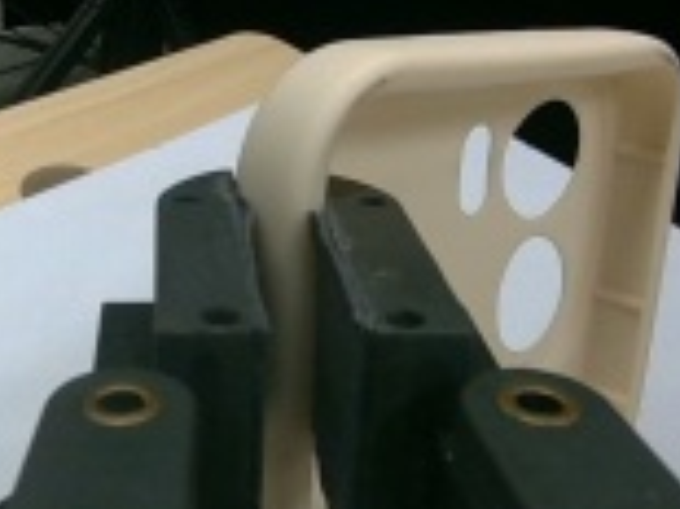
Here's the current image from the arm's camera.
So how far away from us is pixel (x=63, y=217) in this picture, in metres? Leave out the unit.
0.448
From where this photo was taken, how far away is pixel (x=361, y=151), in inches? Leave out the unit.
5.5
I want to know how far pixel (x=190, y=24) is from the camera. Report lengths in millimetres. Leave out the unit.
1506
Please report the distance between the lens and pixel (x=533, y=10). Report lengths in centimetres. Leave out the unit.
115.3
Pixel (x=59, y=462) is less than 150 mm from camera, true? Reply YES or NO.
YES
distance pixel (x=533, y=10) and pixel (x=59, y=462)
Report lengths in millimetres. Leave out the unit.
1157
